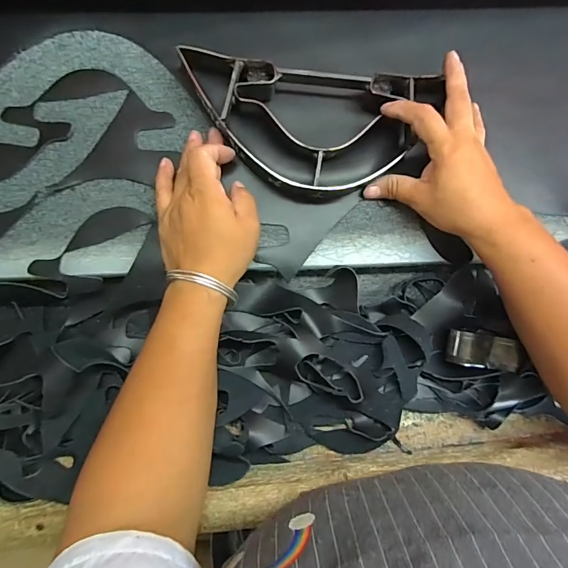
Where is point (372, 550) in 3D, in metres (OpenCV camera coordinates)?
(0.046, 0.139, 0.203)

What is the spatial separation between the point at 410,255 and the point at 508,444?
216mm

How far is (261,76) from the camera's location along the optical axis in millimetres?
370

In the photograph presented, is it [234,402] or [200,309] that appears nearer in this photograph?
[200,309]

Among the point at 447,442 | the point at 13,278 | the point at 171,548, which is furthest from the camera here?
the point at 447,442

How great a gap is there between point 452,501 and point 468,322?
0.698ft

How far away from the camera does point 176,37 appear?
0.394 m

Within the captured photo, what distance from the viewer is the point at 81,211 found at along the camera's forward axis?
371mm

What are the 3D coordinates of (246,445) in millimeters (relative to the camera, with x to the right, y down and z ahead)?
(-34, 145, 352)

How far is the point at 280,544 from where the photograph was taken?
0.230 m

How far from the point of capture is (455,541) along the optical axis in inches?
7.84

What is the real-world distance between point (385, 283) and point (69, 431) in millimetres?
341

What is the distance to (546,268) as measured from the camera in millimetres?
320

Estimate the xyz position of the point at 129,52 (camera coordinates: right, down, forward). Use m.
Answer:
(-0.151, -0.226, 0.381)

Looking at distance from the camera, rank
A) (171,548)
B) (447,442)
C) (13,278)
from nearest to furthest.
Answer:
(171,548)
(13,278)
(447,442)

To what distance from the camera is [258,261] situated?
1.242ft

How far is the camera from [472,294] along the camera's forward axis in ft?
1.331

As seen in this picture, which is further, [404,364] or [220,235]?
[404,364]

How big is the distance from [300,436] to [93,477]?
181mm

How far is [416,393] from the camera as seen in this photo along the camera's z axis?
39.4cm

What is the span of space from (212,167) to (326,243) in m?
0.132

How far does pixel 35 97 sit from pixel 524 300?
48.4 centimetres

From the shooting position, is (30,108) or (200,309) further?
(30,108)
